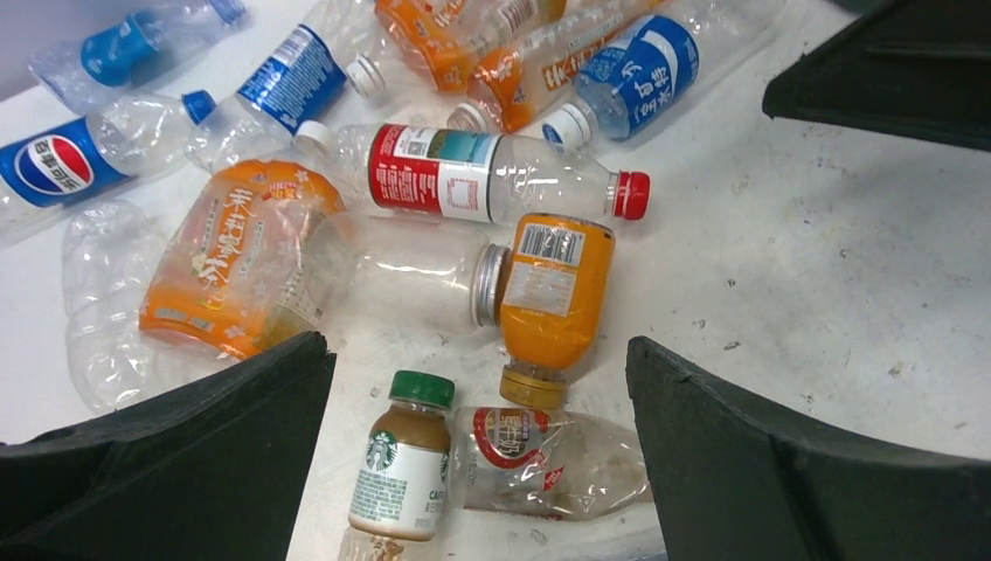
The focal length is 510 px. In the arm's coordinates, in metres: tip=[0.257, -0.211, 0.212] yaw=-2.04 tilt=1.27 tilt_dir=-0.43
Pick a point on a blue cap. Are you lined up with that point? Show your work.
Blue cap: at (198, 99)
Going straight down, the gripper lands at: (517, 413)
Gap right in the picture ≈ -0.277 m
Gap up in the picture ≈ 0.267 m
Picture right, in the arm's axes = (cos(yaw), sin(yaw)) = (cos(-2.04), sin(-2.04)) = (-0.452, -0.892)
Picture up, in the arm's axes = (-sin(yaw), cos(yaw)) = (0.892, -0.452)
Move = gap right · picture right + gap up · picture up = -0.277 · (-0.452, -0.892) + 0.267 · (0.892, -0.452) = (0.363, 0.126) m
Target = tip + move = (0.257, -0.211) + (0.363, 0.126) = (0.620, -0.085) m
Distance to move = √(0.363² + 0.126²) = 0.384 m
Lined up (within 0.02 m)? 0.384 ≥ 0.02, so no
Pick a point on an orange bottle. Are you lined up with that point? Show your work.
Orange bottle: at (566, 246)
Going straight down, the gripper lands at: (517, 413)
Gap right in the picture ≈ 0.031 m
Gap up in the picture ≈ 0.091 m
Picture right, in the arm's axes = (cos(yaw), sin(yaw)) = (cos(-2.04), sin(-2.04)) = (-0.452, -0.892)
Picture up, in the arm's axes = (-sin(yaw), cos(yaw)) = (0.892, -0.452)
Move = gap right · picture right + gap up · picture up = 0.031 · (-0.452, -0.892) + 0.091 · (0.892, -0.452) = (0.067, -0.069) m
Target = tip + move = (0.257, -0.211) + (0.067, -0.069) = (0.324, -0.280) m
Distance to move = √(0.067² + (-0.069)²) = 0.096 m
Lined up (within 0.02 m)? 0.096 ≥ 0.02, so no
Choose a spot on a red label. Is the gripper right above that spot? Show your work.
Red label: at (401, 175)
Going straight down, the gripper lands at: (517, 413)
Gap right in the picture ≈ -0.079 m
Gap up in the picture ≈ 0.161 m
Picture right, in the arm's axes = (cos(yaw), sin(yaw)) = (cos(-2.04), sin(-2.04)) = (-0.452, -0.892)
Picture up, in the arm's axes = (-sin(yaw), cos(yaw)) = (0.892, -0.452)
Move = gap right · picture right + gap up · picture up = -0.079 · (-0.452, -0.892) + 0.161 · (0.892, -0.452) = (0.179, -0.002) m
Target = tip + move = (0.257, -0.211) + (0.179, -0.002) = (0.436, -0.213) m
Distance to move = √(0.179² + (-0.002)²) = 0.179 m
Lined up (within 0.02 m)? 0.179 ≥ 0.02, so no
